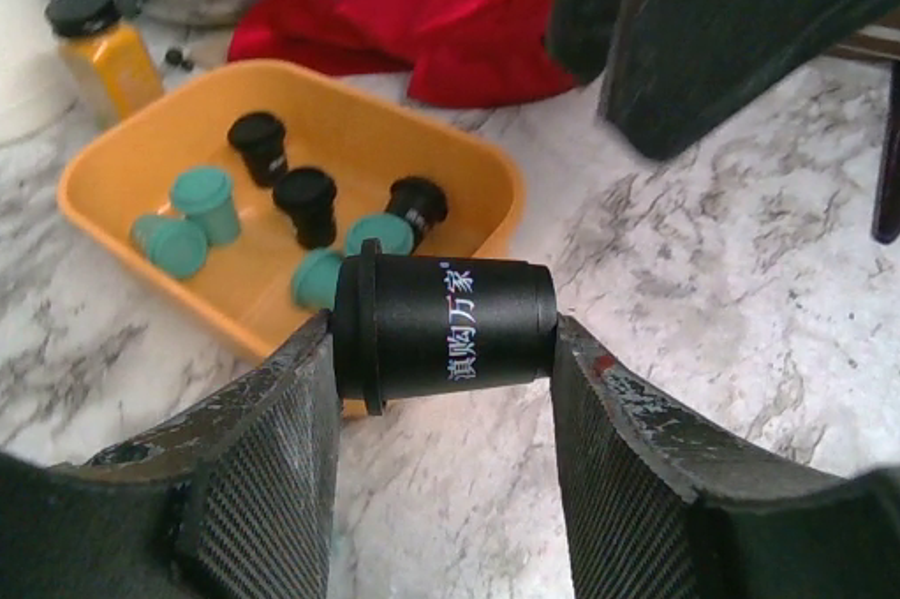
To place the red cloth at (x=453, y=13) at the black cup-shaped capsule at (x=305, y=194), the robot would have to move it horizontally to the left in the image.
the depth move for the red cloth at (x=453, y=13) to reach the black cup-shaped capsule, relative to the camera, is closer
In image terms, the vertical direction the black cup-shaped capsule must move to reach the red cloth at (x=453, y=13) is up.
